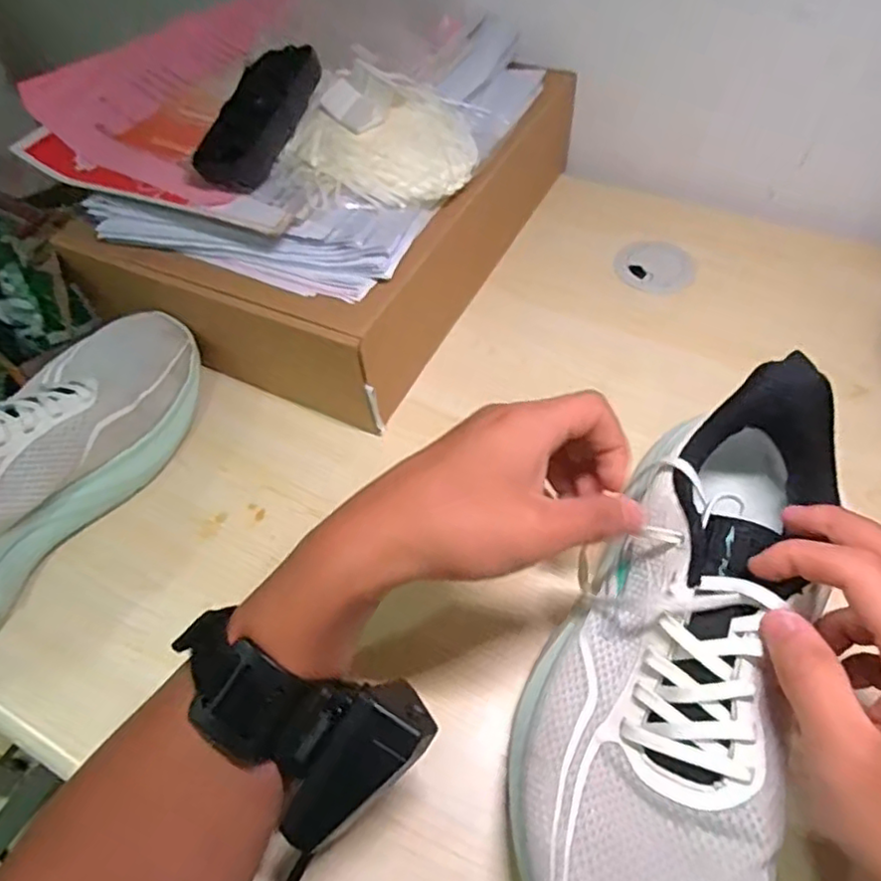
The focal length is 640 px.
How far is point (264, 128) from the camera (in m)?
0.41
